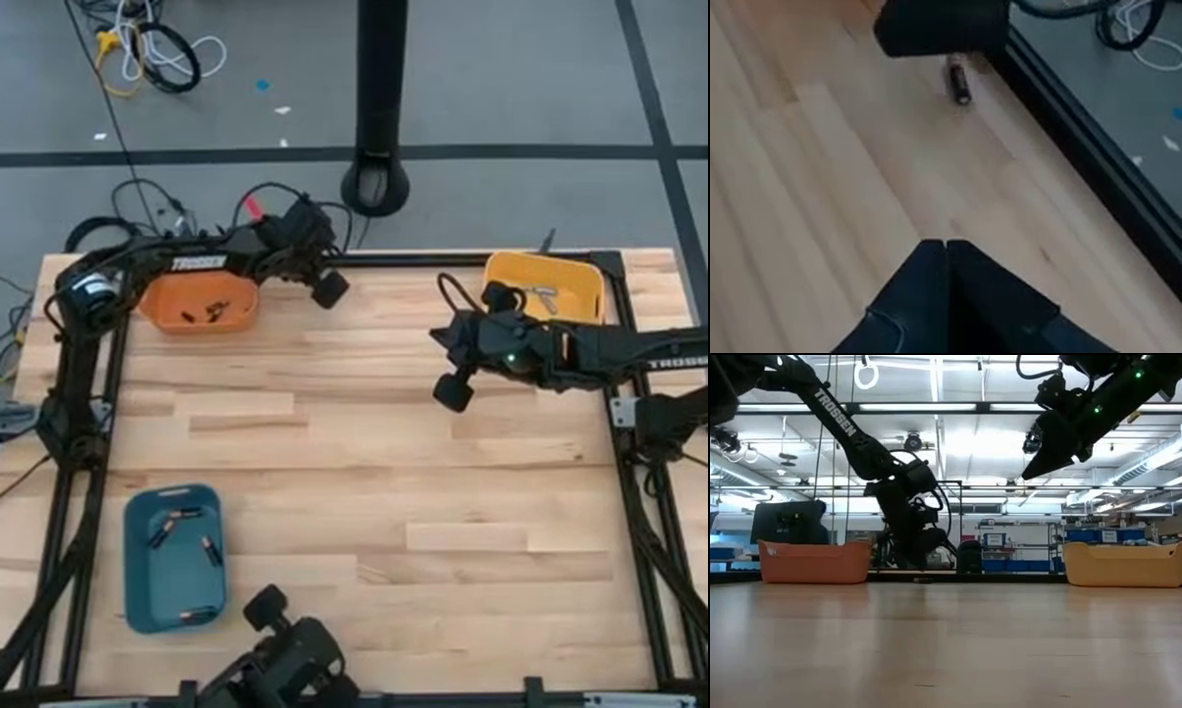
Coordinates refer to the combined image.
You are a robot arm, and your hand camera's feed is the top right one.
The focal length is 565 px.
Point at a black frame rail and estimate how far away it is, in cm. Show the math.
Pixel: (1108, 182)
Edge pixels: (1131, 236), (1167, 204)
Size in the image = sqrt((1167 - 1131)^2 + (236 - 204)^2) = 48 px
Physical size ≈ 3.1 cm
Depth = focal length * physical size / size in the image = 565 * 3.1 / 48 = 36.5 cm
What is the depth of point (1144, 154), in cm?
166.9
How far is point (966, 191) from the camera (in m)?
0.35
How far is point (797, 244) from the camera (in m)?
0.30
